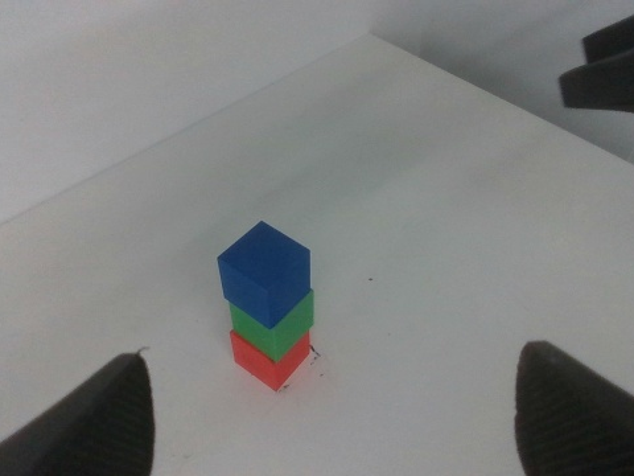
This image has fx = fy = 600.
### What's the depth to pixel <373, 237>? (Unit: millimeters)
I'd say 644 mm.

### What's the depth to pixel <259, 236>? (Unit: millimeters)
I'd say 452 mm.

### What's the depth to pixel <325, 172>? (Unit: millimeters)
I'd say 712 mm.

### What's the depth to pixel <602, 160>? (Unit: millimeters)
I'd say 705 mm.

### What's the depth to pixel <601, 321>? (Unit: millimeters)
I'd say 566 mm.

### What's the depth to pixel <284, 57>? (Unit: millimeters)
I'd say 829 mm.

